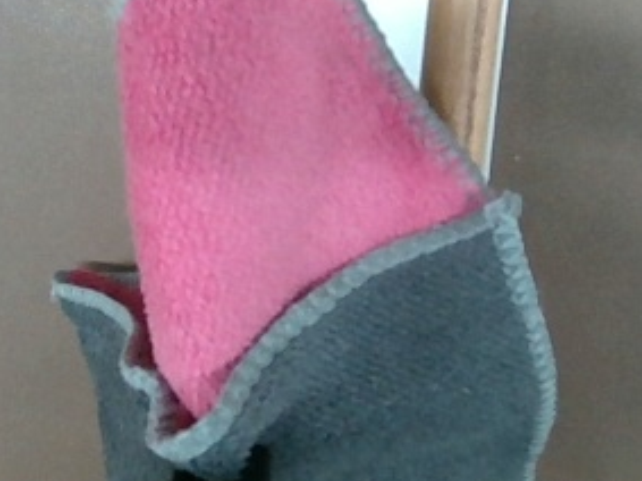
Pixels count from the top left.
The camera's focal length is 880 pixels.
How far off is point (69,300) from point (452,175)? (in millimeters) Tell me briefly. -> Best guess: 85 mm.
Point to the cloth, then give the depth in millimeters. If it isn't there, say "skip". -> (271,166), 147 mm
What's the depth to point (472,246)? (in millimeters) Tell me briefly. -> About 158 mm from the camera.
